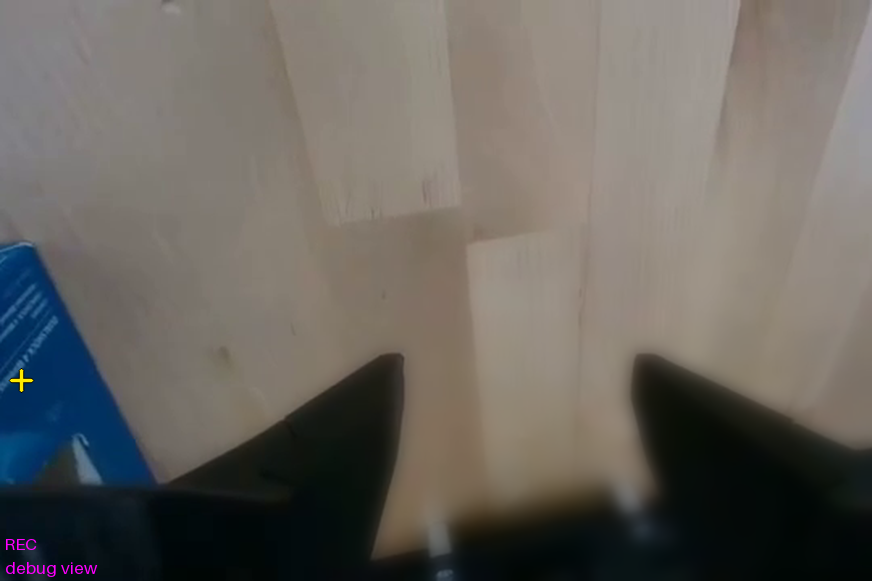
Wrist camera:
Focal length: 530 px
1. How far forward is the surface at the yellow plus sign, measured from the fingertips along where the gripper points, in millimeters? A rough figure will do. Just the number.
35
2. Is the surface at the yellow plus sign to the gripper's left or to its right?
left
